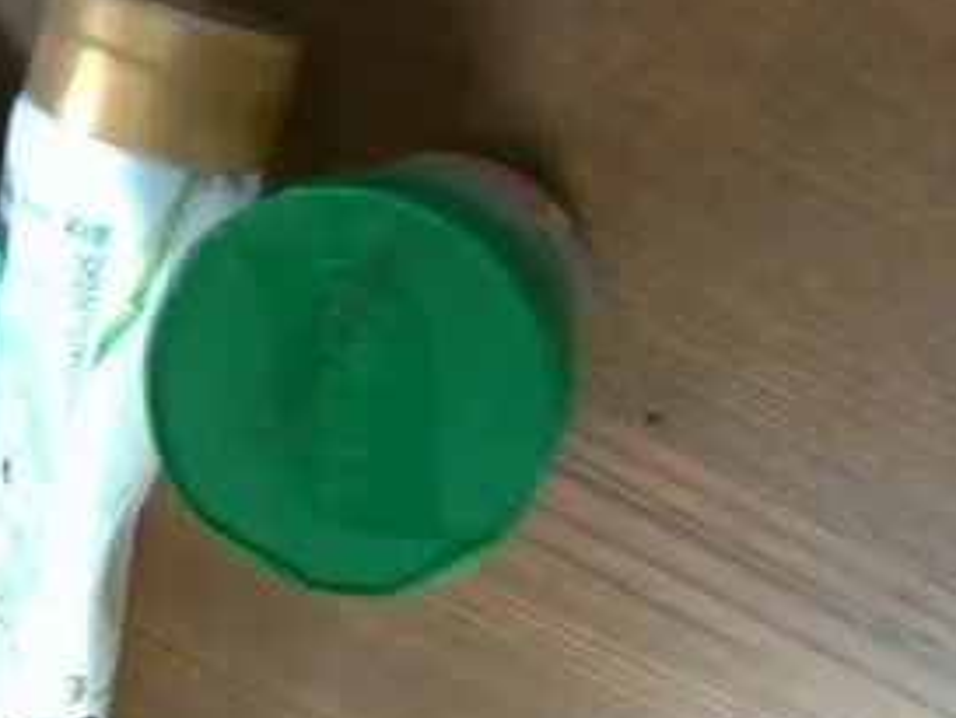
Grasp planning: width of the green-lidded jar?
6.7 cm.

How far away does the green-lidded jar sit from the point where this was shot?
17.2 cm.

